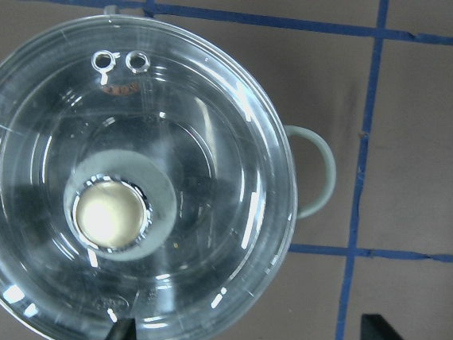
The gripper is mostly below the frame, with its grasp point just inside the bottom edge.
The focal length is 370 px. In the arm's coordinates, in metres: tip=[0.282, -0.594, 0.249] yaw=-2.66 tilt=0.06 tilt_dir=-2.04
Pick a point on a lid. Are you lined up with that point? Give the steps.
Lid: pixel (129, 180)
Spot straight below the gripper: (223, 244)
Error right in the image: about -0.059 m
Error up in the image: about 0.060 m
Image right, in the arm's axes = (cos(yaw), sin(yaw)) = (cos(-2.66), sin(-2.66)) = (-0.886, -0.463)
Image up, in the arm's axes = (-sin(yaw), cos(yaw)) = (0.463, -0.886)
Move = error right * image right + error up * image up = -0.059 * (-0.886, -0.463) + 0.060 * (0.463, -0.886) = (0.080, -0.026) m
Target = tip + move = (0.282, -0.594) + (0.080, -0.026) = (0.362, -0.620) m
Distance to move = sqrt(0.080^2 + (-0.026)^2) = 0.084 m
Lined up (within 0.02 m)? 0.084 >= 0.02, so no
